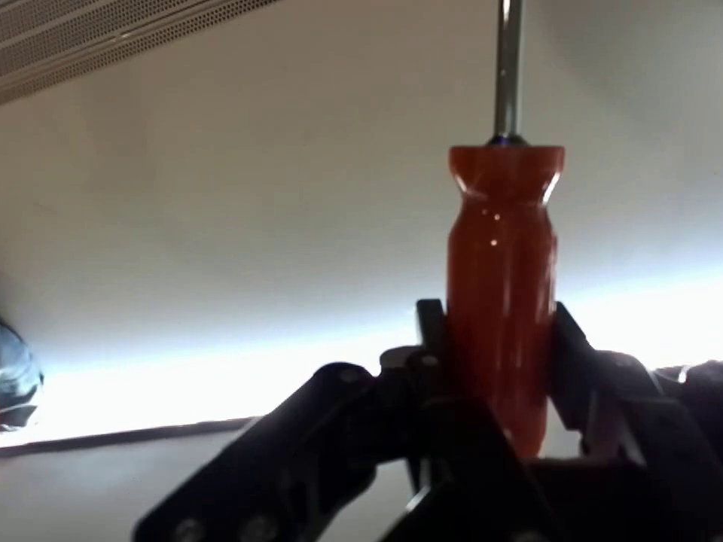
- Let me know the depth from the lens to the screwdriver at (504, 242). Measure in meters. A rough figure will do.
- 0.14 m
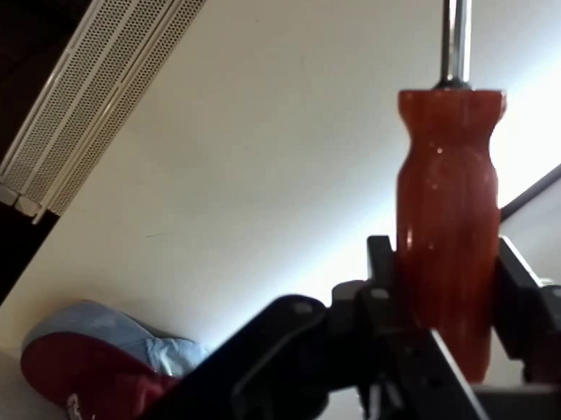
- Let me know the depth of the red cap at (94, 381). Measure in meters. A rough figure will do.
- 0.72 m
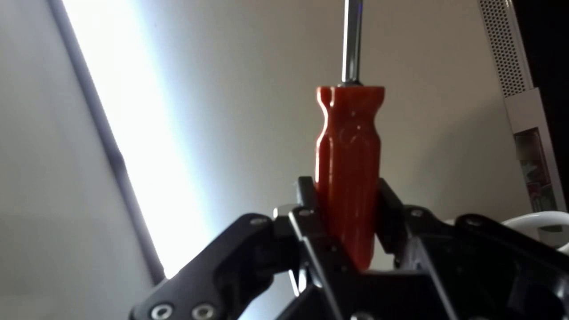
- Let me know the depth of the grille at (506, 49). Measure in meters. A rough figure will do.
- 0.44 m
